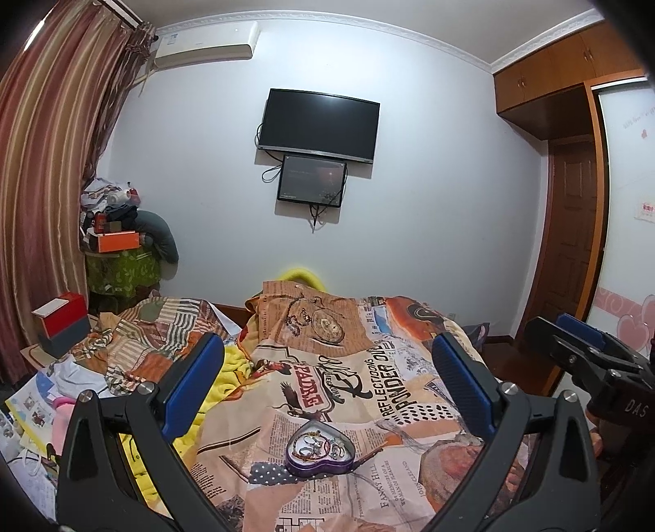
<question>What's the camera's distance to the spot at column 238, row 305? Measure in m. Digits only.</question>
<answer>1.68</answer>
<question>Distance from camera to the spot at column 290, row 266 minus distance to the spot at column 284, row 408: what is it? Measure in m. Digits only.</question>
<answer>1.27</answer>
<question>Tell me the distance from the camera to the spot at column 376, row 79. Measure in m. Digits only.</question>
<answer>1.41</answer>
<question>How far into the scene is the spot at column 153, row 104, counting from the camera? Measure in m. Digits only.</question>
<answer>1.29</answer>
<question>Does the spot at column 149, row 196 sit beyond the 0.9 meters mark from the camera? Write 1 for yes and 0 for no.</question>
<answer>1</answer>
